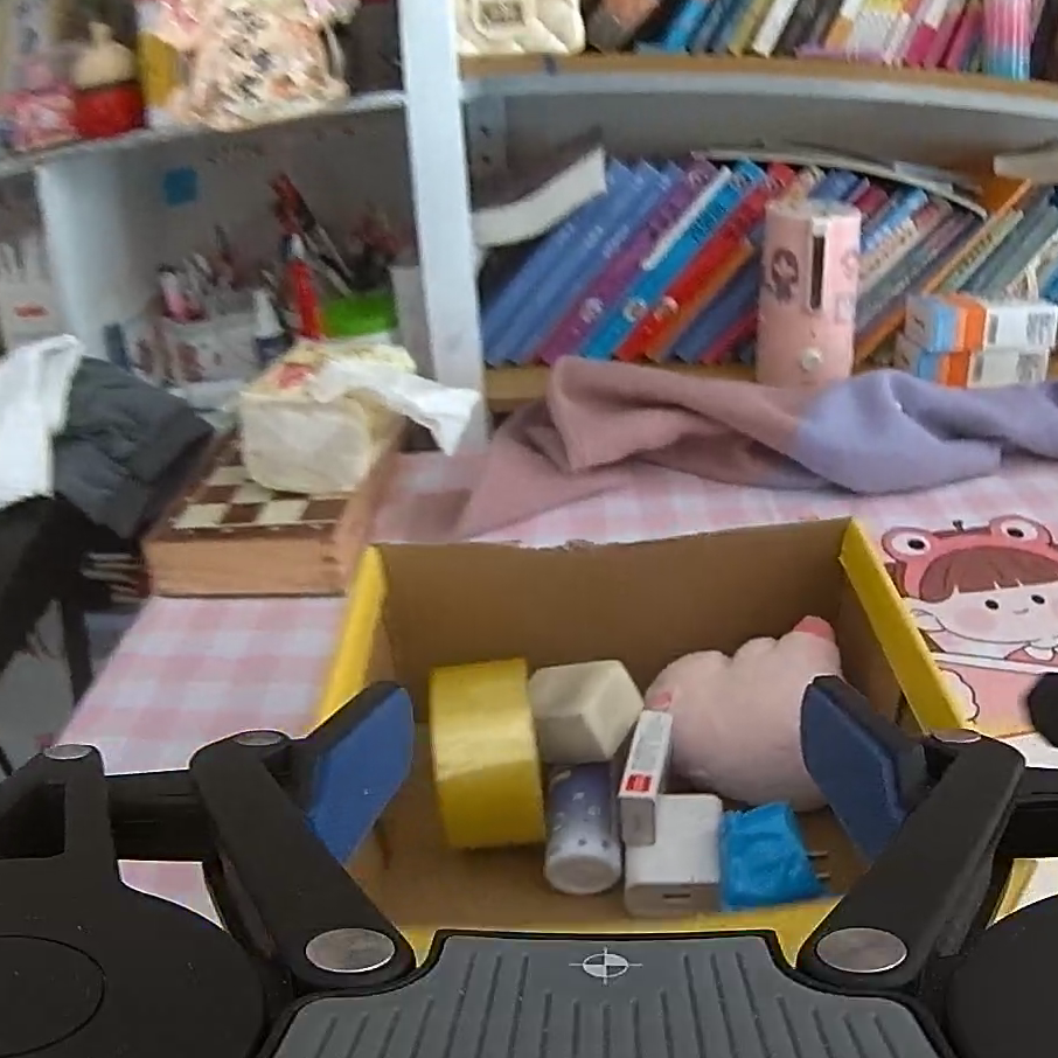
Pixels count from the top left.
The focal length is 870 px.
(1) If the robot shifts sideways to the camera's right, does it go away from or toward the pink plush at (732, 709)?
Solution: toward
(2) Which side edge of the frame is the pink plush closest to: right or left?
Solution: right
